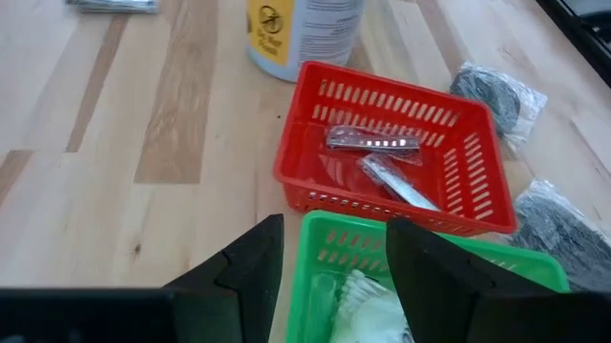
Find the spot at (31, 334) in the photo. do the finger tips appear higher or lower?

higher

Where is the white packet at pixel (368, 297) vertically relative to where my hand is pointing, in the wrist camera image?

7.9 centimeters down

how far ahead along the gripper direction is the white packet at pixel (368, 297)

5.1 centimeters

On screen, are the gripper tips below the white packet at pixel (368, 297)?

no

